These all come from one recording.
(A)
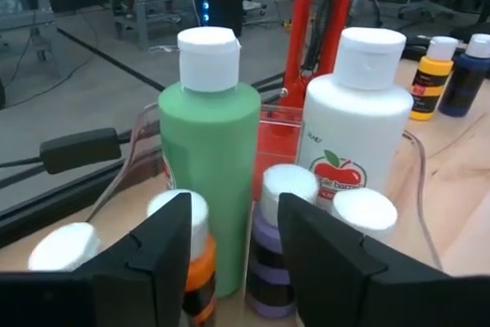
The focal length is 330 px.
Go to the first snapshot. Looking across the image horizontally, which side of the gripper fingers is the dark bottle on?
right

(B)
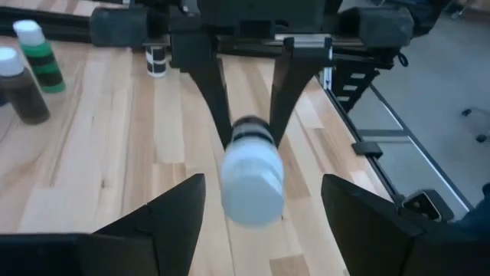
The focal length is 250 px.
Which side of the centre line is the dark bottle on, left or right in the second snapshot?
left

